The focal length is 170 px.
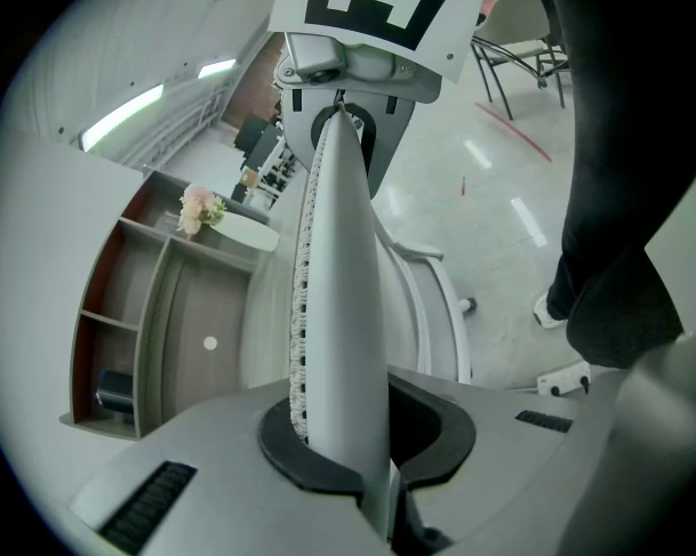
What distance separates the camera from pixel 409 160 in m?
1.143

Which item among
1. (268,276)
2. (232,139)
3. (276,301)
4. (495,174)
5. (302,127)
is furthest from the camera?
(232,139)

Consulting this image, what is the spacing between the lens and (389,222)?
113.5 centimetres

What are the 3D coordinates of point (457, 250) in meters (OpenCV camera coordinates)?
(0.545, -0.140, 0.766)

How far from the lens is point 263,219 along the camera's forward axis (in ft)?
2.381

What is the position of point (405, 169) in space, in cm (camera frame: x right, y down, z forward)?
(42.6, -83.0, 115.2)

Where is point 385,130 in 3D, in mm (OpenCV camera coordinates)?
(29, -120, 114)

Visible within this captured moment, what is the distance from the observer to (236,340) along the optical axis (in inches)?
22.97

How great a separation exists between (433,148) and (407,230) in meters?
0.690

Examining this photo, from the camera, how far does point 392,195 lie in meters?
1.178

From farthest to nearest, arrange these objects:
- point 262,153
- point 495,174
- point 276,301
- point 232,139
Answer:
point 232,139 > point 262,153 > point 495,174 > point 276,301

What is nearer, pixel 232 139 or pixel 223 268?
pixel 223 268

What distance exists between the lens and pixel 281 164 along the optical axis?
298.9 cm

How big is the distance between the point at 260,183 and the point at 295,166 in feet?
4.175

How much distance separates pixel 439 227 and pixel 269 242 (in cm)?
84.6

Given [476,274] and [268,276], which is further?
[476,274]

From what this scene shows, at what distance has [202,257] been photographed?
53.5 centimetres

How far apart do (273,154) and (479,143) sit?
2.289m

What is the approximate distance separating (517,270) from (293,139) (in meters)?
0.876

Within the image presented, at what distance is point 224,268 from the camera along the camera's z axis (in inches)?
24.30

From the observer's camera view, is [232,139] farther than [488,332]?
Yes

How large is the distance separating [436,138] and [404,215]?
70.8cm

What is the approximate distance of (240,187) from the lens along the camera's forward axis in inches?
92.90
